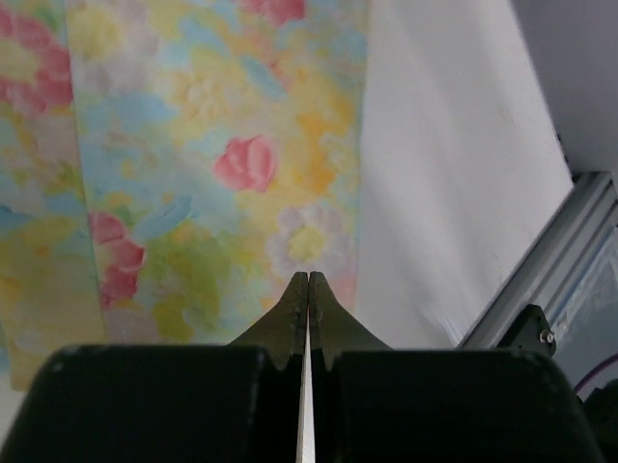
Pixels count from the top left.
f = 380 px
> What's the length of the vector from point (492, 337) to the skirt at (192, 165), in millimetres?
313 millimetres.
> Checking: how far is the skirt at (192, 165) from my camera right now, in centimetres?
18.8 centimetres.
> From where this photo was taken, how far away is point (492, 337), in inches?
13.8 inches.
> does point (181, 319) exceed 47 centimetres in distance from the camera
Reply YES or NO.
NO.
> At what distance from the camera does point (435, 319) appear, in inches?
12.1 inches.
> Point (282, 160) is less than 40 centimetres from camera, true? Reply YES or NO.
YES.
